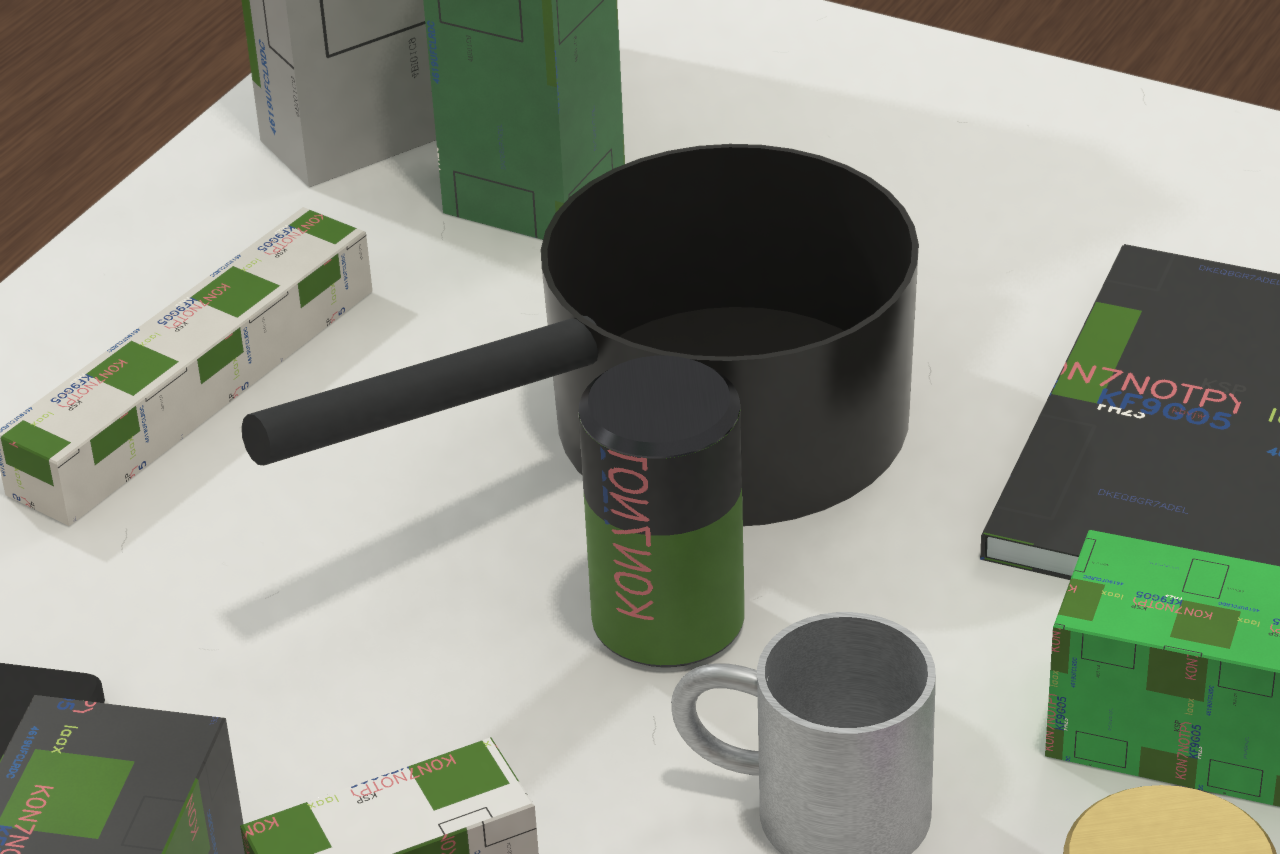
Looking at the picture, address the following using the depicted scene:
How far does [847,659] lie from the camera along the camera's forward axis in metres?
1.222

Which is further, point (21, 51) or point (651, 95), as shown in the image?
point (21, 51)

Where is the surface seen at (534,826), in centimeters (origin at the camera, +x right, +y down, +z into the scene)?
(-3.5, 13.1, 100.9)

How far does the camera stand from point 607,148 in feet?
5.125

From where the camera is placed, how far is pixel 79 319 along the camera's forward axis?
151.6 centimetres

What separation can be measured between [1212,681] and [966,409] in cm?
27.0

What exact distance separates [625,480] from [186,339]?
0.294 m

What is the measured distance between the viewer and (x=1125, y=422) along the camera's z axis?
1397 millimetres

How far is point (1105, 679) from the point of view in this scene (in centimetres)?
121.4

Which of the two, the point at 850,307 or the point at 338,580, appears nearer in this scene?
the point at 338,580

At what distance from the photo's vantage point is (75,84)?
112.91 inches

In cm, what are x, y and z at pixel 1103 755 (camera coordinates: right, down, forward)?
(18.7, 13.3, 123.9)

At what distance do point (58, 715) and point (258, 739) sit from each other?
241mm

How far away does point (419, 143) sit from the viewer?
1.626 metres

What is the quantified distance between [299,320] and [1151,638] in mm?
481

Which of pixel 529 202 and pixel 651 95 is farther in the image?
pixel 651 95

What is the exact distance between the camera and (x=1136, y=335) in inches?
57.02
